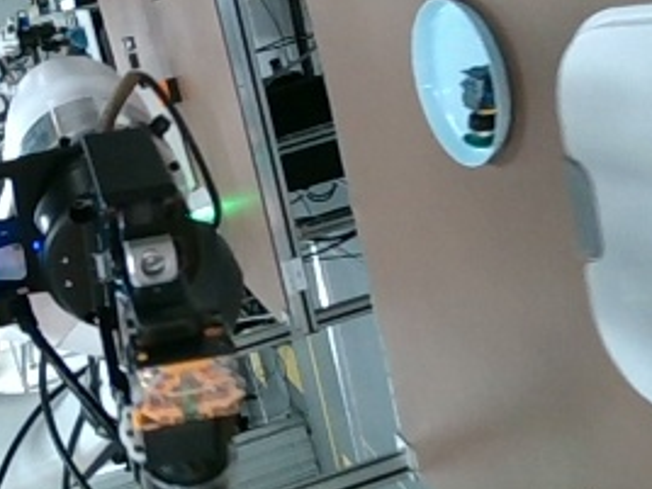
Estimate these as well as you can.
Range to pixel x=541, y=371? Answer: 1090 millimetres
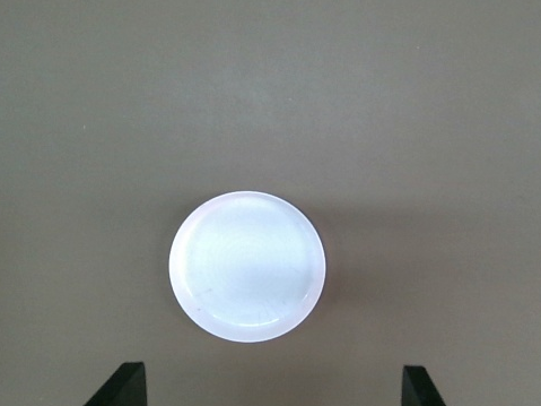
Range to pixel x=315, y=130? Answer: 510 millimetres
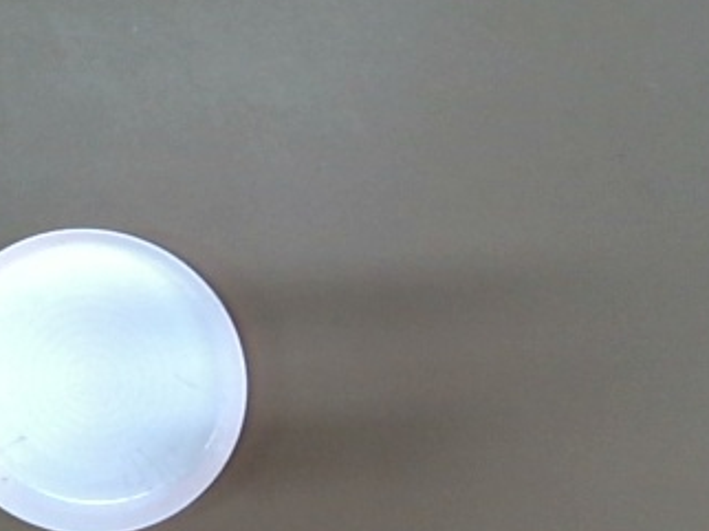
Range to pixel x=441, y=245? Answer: 510 millimetres
